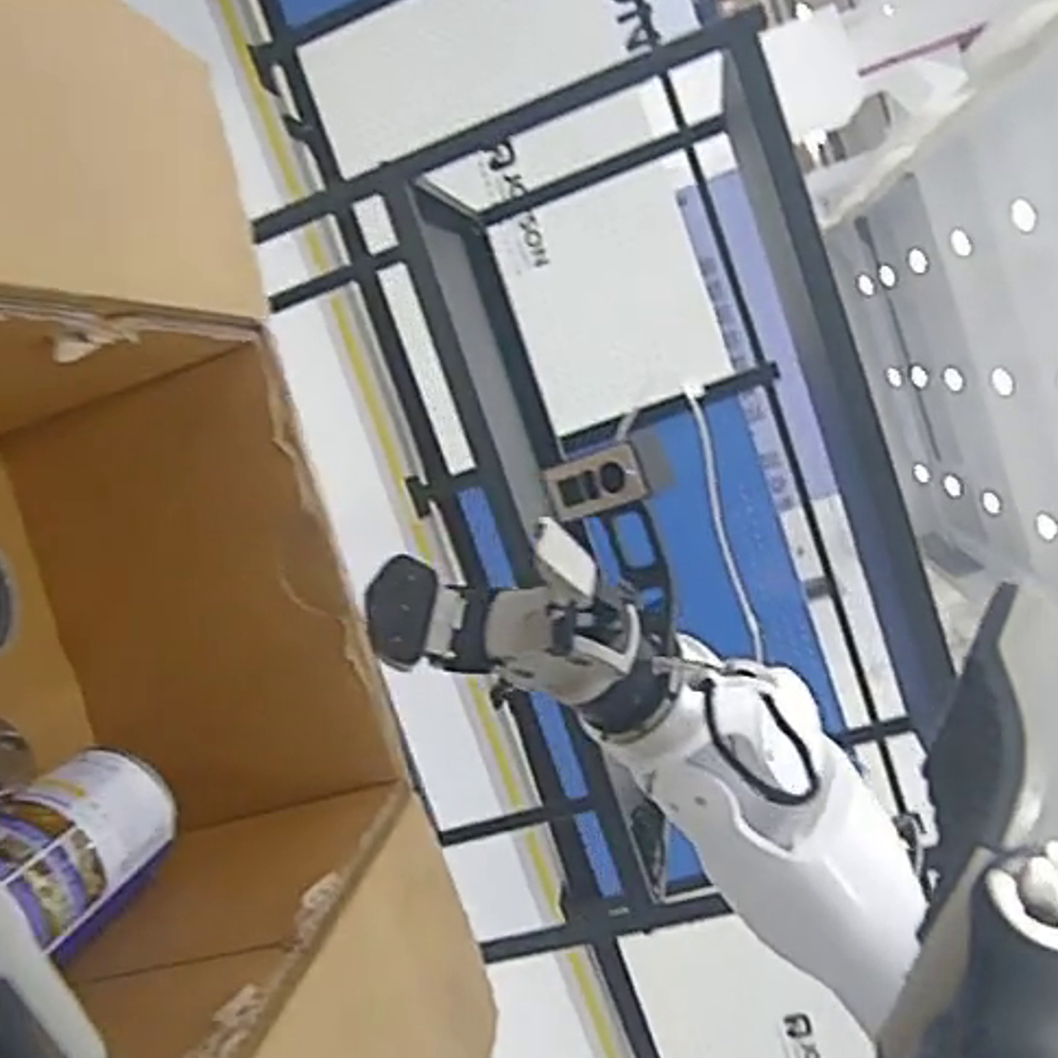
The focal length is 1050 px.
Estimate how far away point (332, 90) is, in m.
3.154
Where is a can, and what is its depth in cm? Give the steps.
Position in the image: (86, 825)
Endpoints: (40, 778), (128, 897)
Apparent size = sqrt((128 - 40)**2 + (897 - 778)**2) = 148 px
Physical size ~ 6.0 cm
Depth = focal length * physical size / apparent size = 1050 * 6.0 / 148 = 42.6 cm
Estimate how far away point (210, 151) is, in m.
0.456
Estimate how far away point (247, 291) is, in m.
0.471
